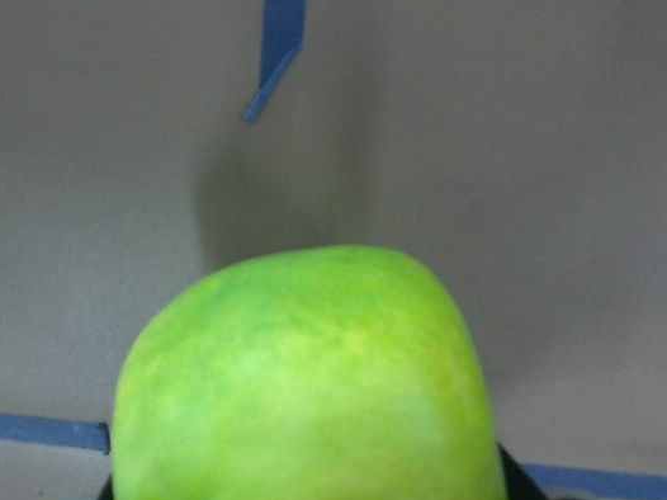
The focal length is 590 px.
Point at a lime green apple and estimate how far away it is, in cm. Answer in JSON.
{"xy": [302, 399], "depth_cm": 10.6}
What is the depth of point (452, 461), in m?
0.106
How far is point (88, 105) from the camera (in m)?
0.151
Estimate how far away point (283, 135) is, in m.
0.149
